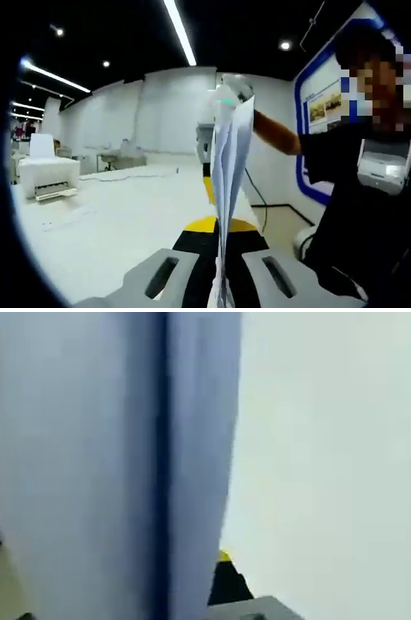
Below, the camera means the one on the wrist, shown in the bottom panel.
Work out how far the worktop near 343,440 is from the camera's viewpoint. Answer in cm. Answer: 31.4 cm
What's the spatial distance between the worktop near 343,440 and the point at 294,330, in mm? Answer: 171 mm
